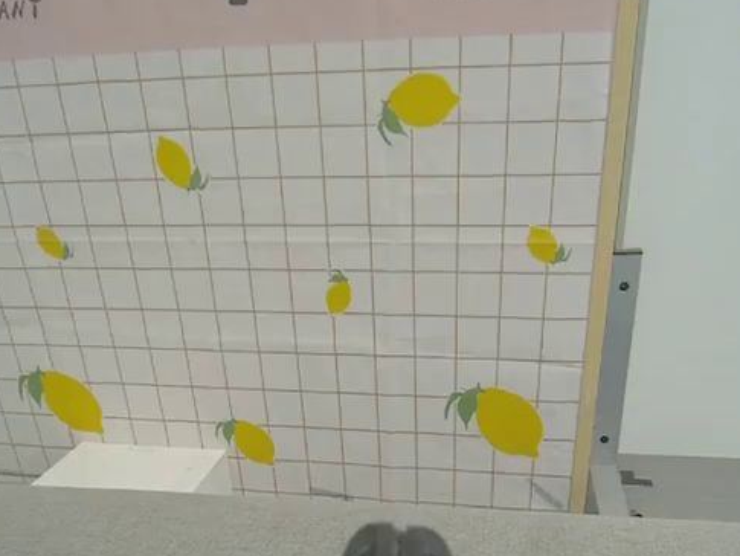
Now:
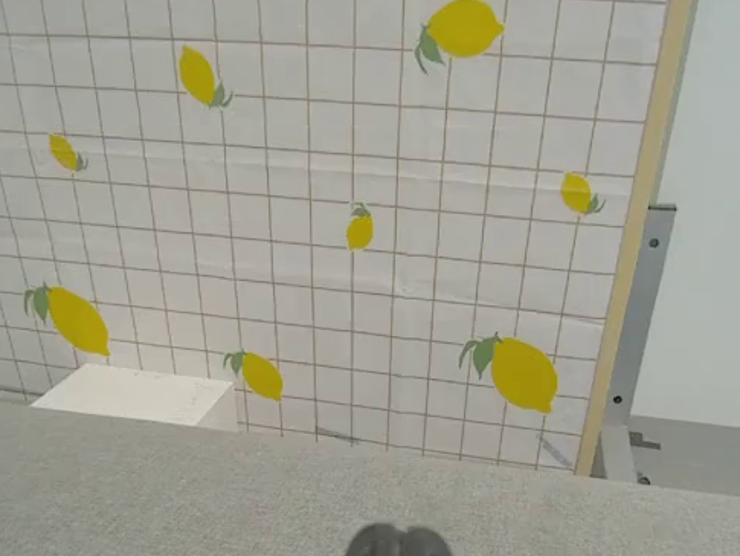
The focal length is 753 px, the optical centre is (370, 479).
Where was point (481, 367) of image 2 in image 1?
[466, 417]
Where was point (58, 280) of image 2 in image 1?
[51, 363]
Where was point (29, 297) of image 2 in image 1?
[23, 382]
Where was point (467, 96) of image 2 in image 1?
[431, 163]
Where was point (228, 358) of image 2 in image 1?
[219, 427]
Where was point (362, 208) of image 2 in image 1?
[339, 274]
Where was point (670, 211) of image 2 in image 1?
[636, 255]
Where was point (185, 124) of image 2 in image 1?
[165, 208]
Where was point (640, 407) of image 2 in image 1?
[627, 445]
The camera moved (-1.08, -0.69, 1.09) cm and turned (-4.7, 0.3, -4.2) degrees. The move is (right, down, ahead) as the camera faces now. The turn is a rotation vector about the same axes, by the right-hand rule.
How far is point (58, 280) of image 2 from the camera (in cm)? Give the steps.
In image 1: (51, 363)
Lens distortion: small
Without the rotation = (51, 363) rotated by (4.7, -0.3, 4.2) degrees = (53, 275)
Disparity in x = 53 - 58 = -5 px, too small to triangulate
Depth ~ 99.3 cm
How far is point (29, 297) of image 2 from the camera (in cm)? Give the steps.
In image 1: (23, 382)
Lens distortion: small
Without the rotation = (23, 382) rotated by (4.7, -0.3, 4.2) degrees = (23, 292)
Disparity in x = 23 - 29 = -6 px, too small to triangulate
Depth ~ 101.8 cm
